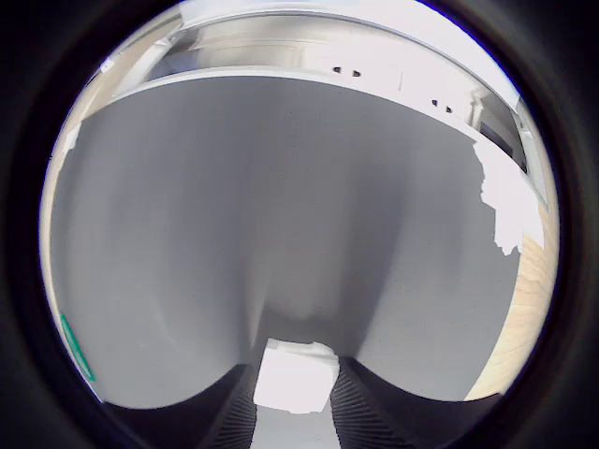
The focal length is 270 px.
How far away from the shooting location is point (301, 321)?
7.9 cm

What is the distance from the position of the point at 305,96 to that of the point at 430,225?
6.2cm

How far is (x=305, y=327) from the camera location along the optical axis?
0.08 m

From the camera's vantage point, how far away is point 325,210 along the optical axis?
8.1 cm

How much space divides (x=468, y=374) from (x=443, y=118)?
117 mm

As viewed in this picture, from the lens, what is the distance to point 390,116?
81mm

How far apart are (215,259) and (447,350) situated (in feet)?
0.30

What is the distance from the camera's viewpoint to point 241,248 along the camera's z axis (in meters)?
0.08

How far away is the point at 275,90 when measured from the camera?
0.276ft

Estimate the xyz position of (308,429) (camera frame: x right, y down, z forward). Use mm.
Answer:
(3, 84, 75)

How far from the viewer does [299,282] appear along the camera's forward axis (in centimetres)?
8.0

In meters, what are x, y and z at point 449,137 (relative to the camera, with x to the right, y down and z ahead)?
(0.058, -0.038, 0.080)

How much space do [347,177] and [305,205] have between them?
0.052ft

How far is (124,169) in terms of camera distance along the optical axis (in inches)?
3.42

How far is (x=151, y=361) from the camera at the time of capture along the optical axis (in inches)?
3.18

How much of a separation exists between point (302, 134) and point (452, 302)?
79 millimetres

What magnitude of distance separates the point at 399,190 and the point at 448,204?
0.068 ft

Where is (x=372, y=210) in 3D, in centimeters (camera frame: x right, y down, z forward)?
(2.2, -0.6, 8.0)
